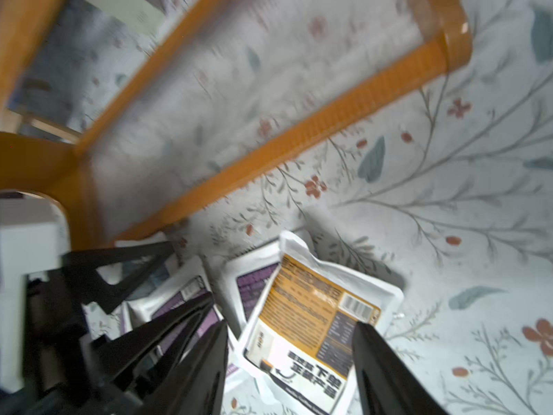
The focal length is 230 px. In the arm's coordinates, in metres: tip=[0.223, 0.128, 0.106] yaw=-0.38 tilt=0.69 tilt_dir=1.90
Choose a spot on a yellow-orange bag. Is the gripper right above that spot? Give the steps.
Yellow-orange bag: at (312, 323)
Going straight down, the gripper lands at: (349, 285)
Offset right in the image ~ -0.025 m
Offset up in the image ~ -0.027 m
Image right, in the arm's axes = (cos(yaw), sin(yaw)) = (cos(-0.38), sin(-0.38)) = (0.929, -0.371)
Image up, in the arm's axes = (-sin(yaw), cos(yaw)) = (0.371, 0.929)
Move = offset right * image right + offset up * image up = -0.025 * (0.929, -0.371) + (-0.027) * (0.371, 0.929) = (-0.033, -0.016) m
Target = tip + move = (0.223, 0.128) + (-0.033, -0.016) = (0.190, 0.112) m
Length of the move = sqrt((-0.033)**2 + (-0.016)**2) = 0.037 m
Lined up (within 0.02 m)? 0.037 >= 0.02, so no
